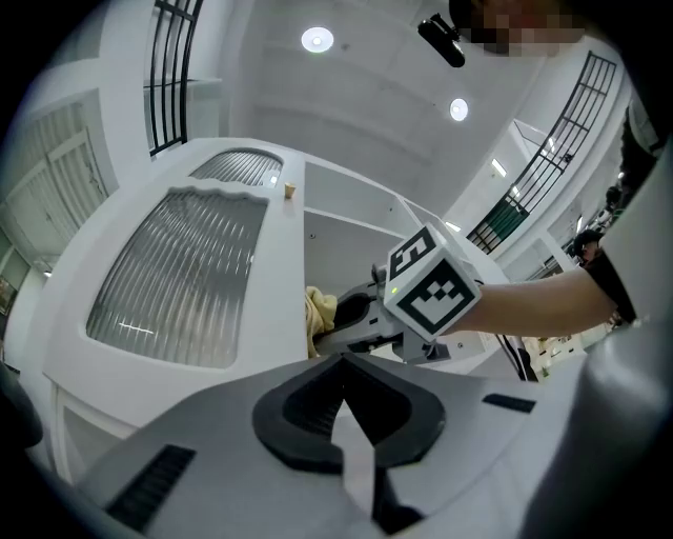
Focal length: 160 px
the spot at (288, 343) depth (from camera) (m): 0.13
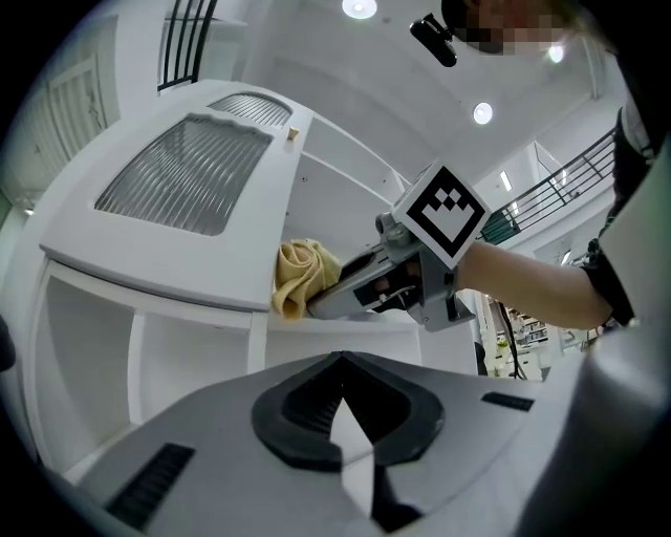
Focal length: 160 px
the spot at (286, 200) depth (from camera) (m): 0.19
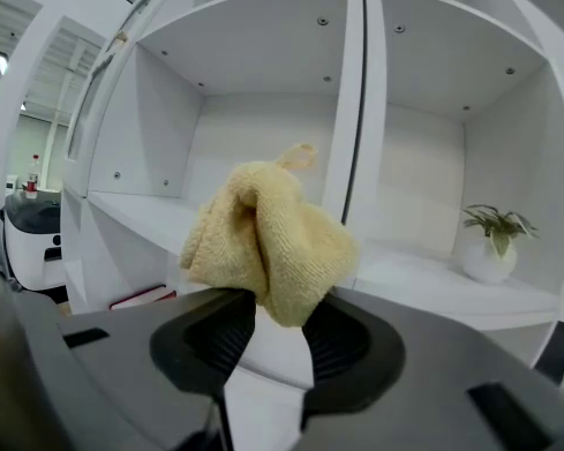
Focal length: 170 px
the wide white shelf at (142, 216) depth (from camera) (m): 0.18
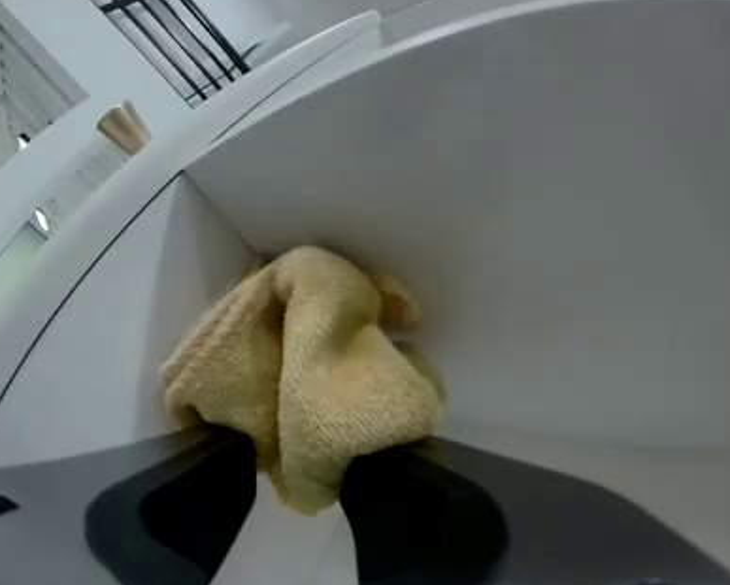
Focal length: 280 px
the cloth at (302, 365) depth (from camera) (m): 0.07
